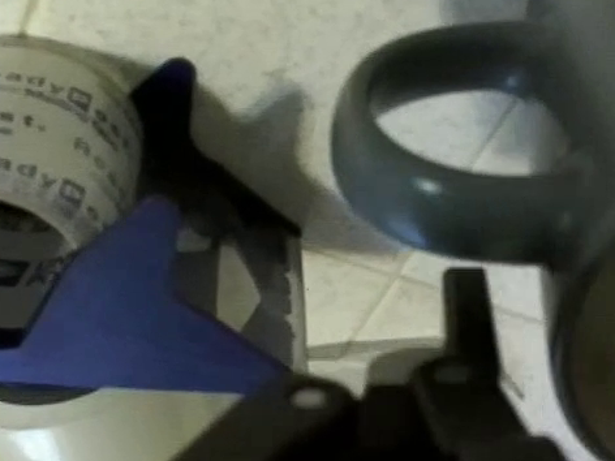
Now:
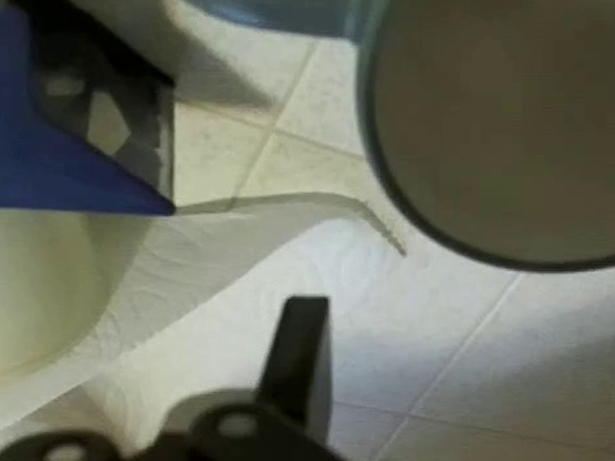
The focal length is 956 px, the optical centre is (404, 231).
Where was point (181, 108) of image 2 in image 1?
[307, 257]
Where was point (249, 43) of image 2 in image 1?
hidden
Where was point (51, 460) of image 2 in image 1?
on the gripper
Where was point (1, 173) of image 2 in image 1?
[133, 358]
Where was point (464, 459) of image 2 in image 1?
out of view
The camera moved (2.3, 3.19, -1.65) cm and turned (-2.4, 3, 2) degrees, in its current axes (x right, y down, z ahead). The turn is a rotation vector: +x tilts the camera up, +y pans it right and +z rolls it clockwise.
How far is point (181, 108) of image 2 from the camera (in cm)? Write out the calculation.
In image 1: (307, 257)
Lens distortion: small
Corrected for the turn = (307, 257) rotated by (2.4, -3, -2) degrees = (256, 221)
Parallax in y = 221 - 108 = 113 px
Pixels from centre = 221 - 231 = -10 px
Depth = (focal length × move down - pixels from centre × move ahead) / parallax = (956 × 3.19 - (-10) × (-1.65)) / 113 = (3049.64 - 16.5) / 113 = 3033.14 / 113 = 26.8 cm
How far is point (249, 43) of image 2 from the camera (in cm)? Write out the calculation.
In image 1: hidden, so can't triangulate
Depth by eye ≈ 26.1 cm
